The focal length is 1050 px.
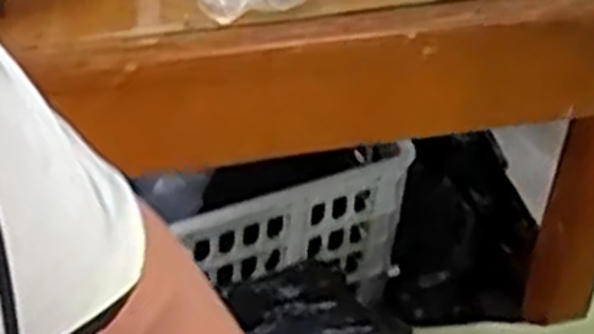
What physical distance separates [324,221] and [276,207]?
0.07m

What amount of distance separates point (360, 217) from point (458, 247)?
142 mm

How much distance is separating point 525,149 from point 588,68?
62.3cm

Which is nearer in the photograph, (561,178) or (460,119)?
(460,119)

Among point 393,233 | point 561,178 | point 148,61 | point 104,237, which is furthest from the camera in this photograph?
point 393,233

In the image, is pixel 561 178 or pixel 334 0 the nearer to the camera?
pixel 334 0

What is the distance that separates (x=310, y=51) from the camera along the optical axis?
64.7 cm

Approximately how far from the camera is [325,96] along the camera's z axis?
0.67 m

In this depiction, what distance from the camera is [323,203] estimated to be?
39.88 inches

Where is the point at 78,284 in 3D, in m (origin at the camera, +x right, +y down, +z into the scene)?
(-0.071, 0.038, 0.340)

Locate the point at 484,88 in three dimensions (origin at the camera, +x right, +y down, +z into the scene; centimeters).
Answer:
(12.7, -5.3, 70.6)

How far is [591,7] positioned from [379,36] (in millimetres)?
148

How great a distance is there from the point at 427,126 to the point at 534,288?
11.26 inches

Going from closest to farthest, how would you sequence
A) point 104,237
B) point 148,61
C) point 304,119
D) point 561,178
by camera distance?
point 104,237
point 148,61
point 304,119
point 561,178

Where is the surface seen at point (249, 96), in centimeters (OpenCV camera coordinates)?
(-3.0, -4.5, 65.7)

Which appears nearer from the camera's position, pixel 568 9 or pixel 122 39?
pixel 122 39

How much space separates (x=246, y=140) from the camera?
2.240 feet

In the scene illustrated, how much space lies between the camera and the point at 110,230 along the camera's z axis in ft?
1.14

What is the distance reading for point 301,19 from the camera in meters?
0.64

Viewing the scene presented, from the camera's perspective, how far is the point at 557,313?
3.062 ft

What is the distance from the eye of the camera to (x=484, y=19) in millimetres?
686

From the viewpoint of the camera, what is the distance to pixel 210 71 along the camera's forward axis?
2.089 feet

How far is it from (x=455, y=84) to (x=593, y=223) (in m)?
0.24
